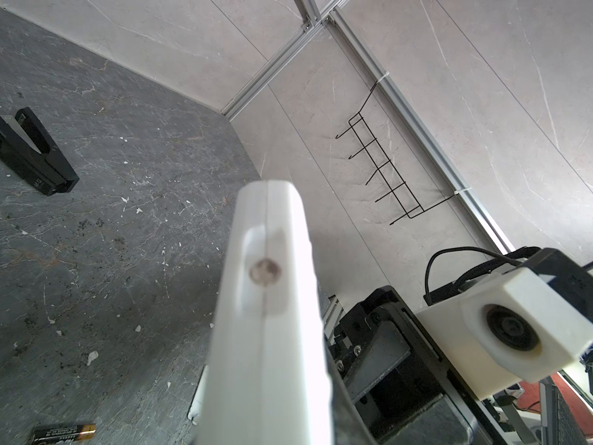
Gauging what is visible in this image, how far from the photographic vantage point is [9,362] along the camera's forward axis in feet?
0.666

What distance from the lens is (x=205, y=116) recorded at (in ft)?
2.415

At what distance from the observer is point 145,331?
304mm

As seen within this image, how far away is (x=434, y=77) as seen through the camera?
707mm

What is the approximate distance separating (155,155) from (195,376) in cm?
37.3

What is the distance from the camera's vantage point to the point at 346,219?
826 millimetres

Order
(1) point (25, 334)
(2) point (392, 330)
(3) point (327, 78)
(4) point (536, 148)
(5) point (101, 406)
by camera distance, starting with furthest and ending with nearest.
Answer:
(3) point (327, 78), (4) point (536, 148), (5) point (101, 406), (1) point (25, 334), (2) point (392, 330)

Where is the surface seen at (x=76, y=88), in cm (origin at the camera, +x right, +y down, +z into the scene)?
(-37.2, -21.2, 39.1)

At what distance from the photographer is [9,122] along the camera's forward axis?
26.4 cm

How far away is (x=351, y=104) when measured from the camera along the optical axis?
78.7cm

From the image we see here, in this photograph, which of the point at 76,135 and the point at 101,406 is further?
the point at 76,135

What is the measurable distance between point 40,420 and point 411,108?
34.28 inches

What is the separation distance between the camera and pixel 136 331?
29.6 centimetres

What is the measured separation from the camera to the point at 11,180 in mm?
259

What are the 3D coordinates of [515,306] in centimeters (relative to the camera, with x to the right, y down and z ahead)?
(8.8, 3.2, 10.8)

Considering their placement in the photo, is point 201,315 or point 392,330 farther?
point 201,315

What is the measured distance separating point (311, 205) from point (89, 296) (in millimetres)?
668

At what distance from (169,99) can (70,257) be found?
19.40 inches

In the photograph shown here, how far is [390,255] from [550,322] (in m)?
0.716

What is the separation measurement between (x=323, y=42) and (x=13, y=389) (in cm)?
96.2

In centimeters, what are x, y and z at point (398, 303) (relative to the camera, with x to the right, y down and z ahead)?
(7.0, 5.2, 18.0)

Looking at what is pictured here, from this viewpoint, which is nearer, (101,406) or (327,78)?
(101,406)

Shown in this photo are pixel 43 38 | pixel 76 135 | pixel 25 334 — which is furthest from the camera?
pixel 43 38
